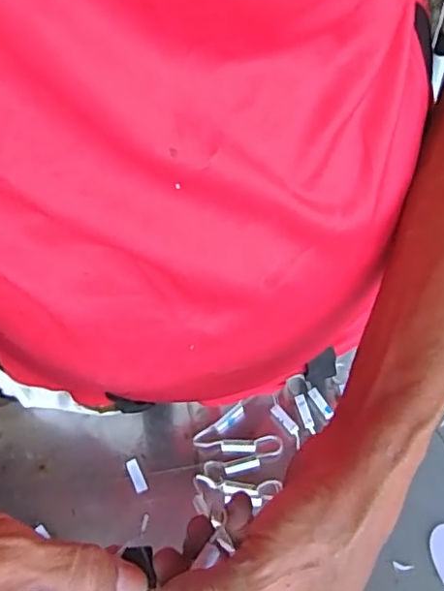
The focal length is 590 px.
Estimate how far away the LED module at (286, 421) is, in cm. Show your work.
Edges: (272, 406), (297, 434)
Actual span ~ 2.9 cm
Span in the image = sqrt((297 - 272)**2 + (434 - 406)**2) = 38 px
Distance = focal length * actual span / span in the image = 590 * 2.9 / 38 = 45.0 cm
